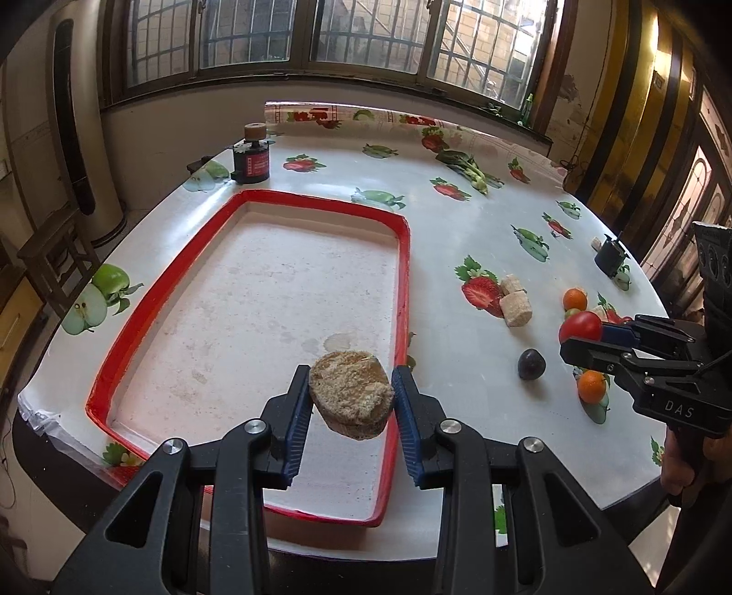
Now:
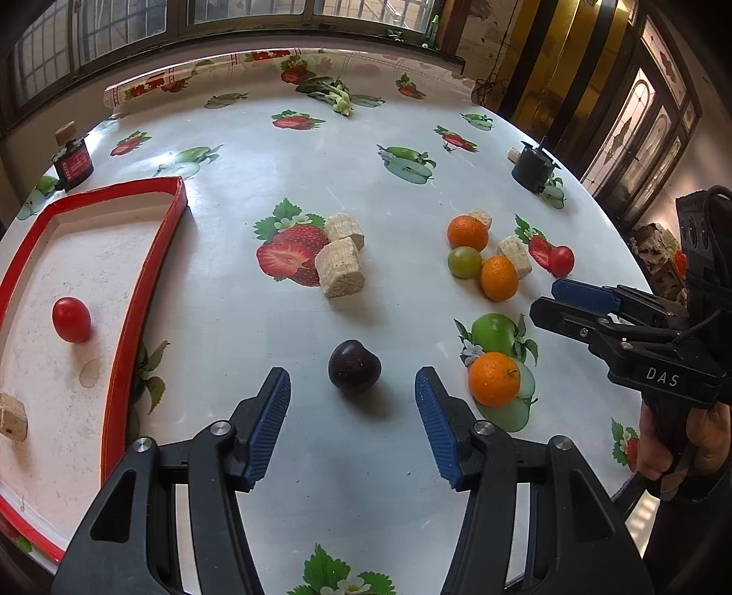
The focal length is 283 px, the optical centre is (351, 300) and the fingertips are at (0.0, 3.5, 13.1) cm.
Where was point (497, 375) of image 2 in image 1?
[597, 380]
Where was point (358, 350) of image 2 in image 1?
[536, 354]
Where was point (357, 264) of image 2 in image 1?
[530, 307]
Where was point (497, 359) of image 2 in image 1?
[596, 373]
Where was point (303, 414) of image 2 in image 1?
[503, 390]
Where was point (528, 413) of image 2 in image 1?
[605, 416]
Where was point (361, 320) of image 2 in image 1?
[526, 342]
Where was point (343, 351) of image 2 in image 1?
[528, 355]
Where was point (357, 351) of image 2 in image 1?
[536, 355]
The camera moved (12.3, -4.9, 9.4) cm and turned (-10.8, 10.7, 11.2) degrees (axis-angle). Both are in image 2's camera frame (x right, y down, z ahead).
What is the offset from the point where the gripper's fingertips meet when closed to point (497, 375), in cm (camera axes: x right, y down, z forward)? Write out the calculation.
Same point in image 1: (597, 380)
Lens distortion: too large to triangulate
Depth ≈ 14.3 cm
Right of the camera ≈ 8.4 cm
Down from the camera ≈ 4.4 cm
Offset = (right, down, depth) − fingertips = (8.4, 4.4, 14.3) − (0.0, 3.5, 13.1) = (8.4, 0.9, 1.2) cm
Between the fingers? no
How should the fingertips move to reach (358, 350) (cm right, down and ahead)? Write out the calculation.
Same point in image 1: (536, 354)
Lens distortion: too large to triangulate
Depth ≈ 14.4 cm
Right of the camera = (x − centre x) × depth ÷ focal length = (358 − 351) × 14.4 ÷ 283 = 0.4 cm
Down from the camera = (y − centre y) × depth ÷ focal length = (350 − 300) × 14.4 ÷ 283 = 2.5 cm
Offset = (right, down, depth) − fingertips = (0.4, 2.5, 14.4) − (0.0, 3.5, 13.1) = (0.4, -1.0, 1.3) cm
Between the fingers? no
